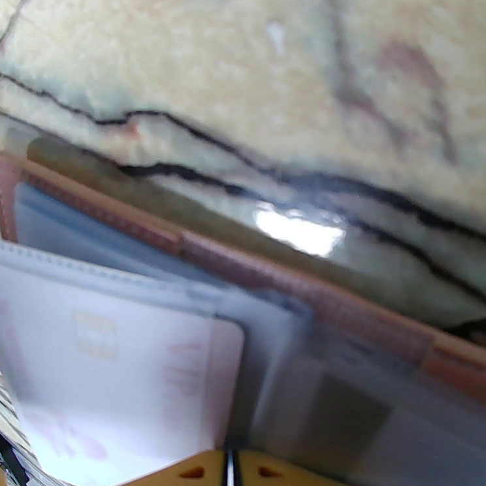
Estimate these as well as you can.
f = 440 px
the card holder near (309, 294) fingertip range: 45 mm
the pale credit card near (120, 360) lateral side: left
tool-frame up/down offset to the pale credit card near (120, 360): 25 mm up
